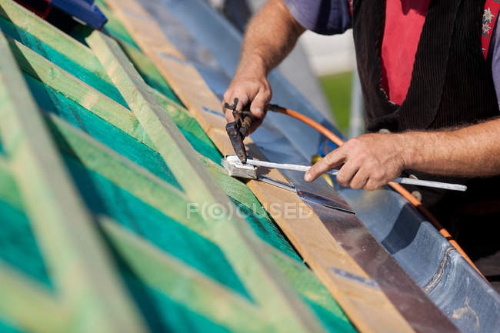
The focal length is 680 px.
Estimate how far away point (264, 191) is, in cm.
117.8
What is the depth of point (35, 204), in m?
0.79
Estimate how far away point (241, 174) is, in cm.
119.9
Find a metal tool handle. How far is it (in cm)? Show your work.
Position in the image: (335, 171)
Edges: (248, 161), (466, 188)
Apparent size = √((466 - 248)² + (188 - 161)²) = 220 px
Physical size ≈ 38.6 cm
Depth = focal length × physical size / apparent size = 680 × 38.6 / 220 = 119.3 cm
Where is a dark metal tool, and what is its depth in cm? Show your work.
Position in the image: (239, 128)
Edges: (236, 98), (241, 161)
Apparent size = √((241 - 236)² + (161 - 98)²) = 63 px
Physical size ≈ 11.3 cm
Depth = focal length × physical size / apparent size = 680 × 11.3 / 63 = 122.0 cm
